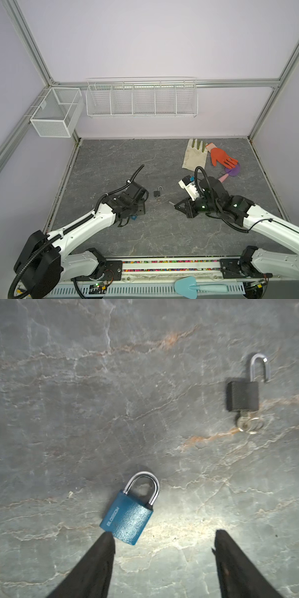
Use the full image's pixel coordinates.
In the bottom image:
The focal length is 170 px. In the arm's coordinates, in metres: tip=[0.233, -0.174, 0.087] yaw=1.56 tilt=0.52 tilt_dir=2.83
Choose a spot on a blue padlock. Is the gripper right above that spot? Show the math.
Blue padlock: pixel (126, 521)
Spot straight below the gripper: (148, 505)
Error right in the picture ≈ -0.020 m
Error up in the picture ≈ -0.011 m
Picture right, in the arm's axes = (cos(yaw), sin(yaw)) = (cos(1.56), sin(1.56)) = (0.011, 1.000)
Picture up, in the arm's axes = (-sin(yaw), cos(yaw)) = (-1.000, 0.011)
Move = error right × picture right + error up × picture up = -0.020 × (0.011, 1.000) + (-0.011) × (-1.000, 0.011) = (0.011, -0.020) m
Goal = tip + move = (0.233, -0.174) + (0.011, -0.020) = (0.244, -0.194) m
Length of the move = √(0.011² + (-0.020)²) = 0.023 m
Lined up (within 0.02 m)? 0.023 ≥ 0.02, so no
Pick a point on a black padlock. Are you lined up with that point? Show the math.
Black padlock: pixel (243, 396)
Spot straight below the gripper: (148, 505)
Error right in the picture ≈ 0.097 m
Error up in the picture ≈ 0.101 m
Picture right, in the arm's axes = (cos(yaw), sin(yaw)) = (cos(1.56), sin(1.56)) = (0.011, 1.000)
Picture up, in the arm's axes = (-sin(yaw), cos(yaw)) = (-1.000, 0.011)
Move = error right × picture right + error up × picture up = 0.097 × (0.011, 1.000) + 0.101 × (-1.000, 0.011) = (-0.100, 0.098) m
Goal = tip + move = (0.233, -0.174) + (-0.100, 0.098) = (0.133, -0.076) m
Length of the move = √((-0.100)² + 0.098²) = 0.140 m
Lined up (within 0.02 m)? 0.140 ≥ 0.02, so no
